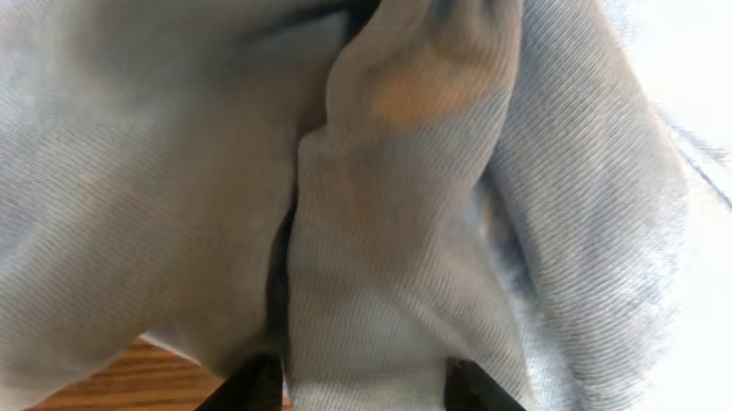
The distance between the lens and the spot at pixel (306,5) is 9.2 centimeters.
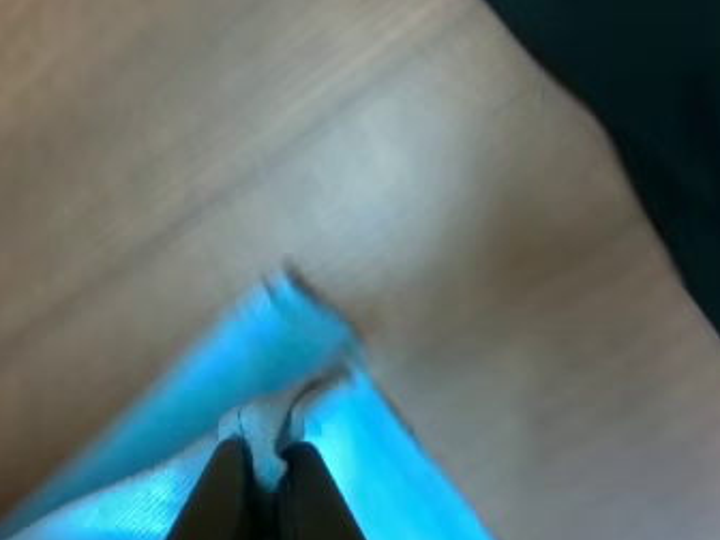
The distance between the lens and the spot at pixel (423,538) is 25.6 centimeters.
